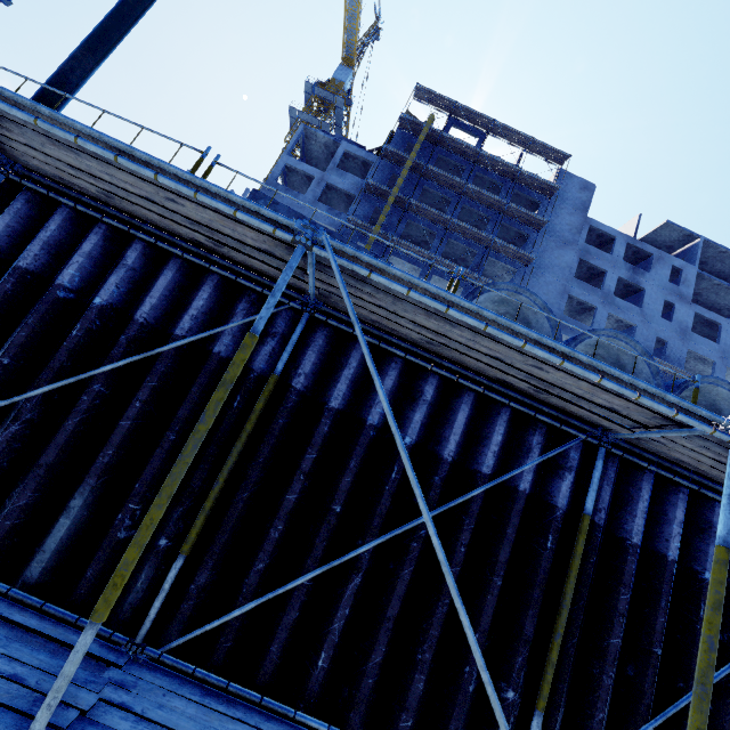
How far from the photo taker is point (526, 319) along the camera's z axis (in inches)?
237

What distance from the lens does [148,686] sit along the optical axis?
3158 millimetres

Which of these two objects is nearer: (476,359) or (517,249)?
(476,359)

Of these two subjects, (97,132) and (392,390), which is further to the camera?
(392,390)

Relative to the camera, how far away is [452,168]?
36.2 m

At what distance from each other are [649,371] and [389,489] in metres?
4.55

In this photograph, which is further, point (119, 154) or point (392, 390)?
point (392, 390)

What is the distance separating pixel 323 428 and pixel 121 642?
2.74 meters

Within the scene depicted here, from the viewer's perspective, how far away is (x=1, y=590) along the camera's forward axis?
135 inches

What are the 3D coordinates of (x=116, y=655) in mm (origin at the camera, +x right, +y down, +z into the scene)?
(-2240, 2620, 3295)

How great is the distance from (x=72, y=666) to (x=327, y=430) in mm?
2683

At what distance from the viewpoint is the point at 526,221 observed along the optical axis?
110 feet

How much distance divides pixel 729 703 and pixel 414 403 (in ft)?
15.9

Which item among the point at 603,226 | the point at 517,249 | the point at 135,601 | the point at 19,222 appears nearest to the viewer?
the point at 135,601

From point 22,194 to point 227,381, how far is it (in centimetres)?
429

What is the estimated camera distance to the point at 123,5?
6164 millimetres

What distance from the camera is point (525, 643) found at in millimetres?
4000

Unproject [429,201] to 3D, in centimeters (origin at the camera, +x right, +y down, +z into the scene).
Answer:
(635, -1612, 3594)

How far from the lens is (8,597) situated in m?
3.57

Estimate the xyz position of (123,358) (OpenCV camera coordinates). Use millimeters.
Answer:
(-2775, -72, 4199)

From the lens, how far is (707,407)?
6.21 metres

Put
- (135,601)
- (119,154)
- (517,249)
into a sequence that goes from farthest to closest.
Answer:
(517,249), (135,601), (119,154)

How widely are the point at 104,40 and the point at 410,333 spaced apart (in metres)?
7.18
